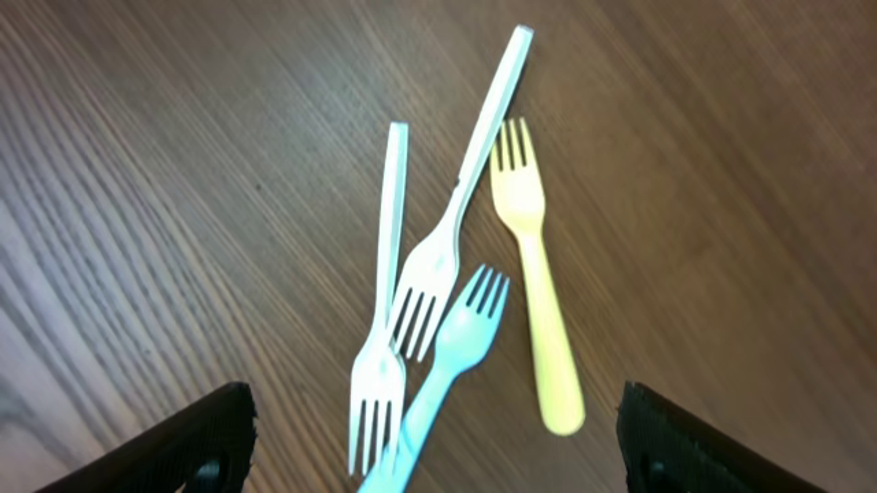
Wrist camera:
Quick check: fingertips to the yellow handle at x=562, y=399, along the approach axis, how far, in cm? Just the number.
9.8
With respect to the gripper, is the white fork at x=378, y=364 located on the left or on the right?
left
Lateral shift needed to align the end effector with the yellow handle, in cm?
right 6.3
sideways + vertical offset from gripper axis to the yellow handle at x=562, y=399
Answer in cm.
right 6.3, then down 9.6
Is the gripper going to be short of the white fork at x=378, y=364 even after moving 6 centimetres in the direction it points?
Yep
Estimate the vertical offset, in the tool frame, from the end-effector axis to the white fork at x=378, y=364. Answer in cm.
down 7.8
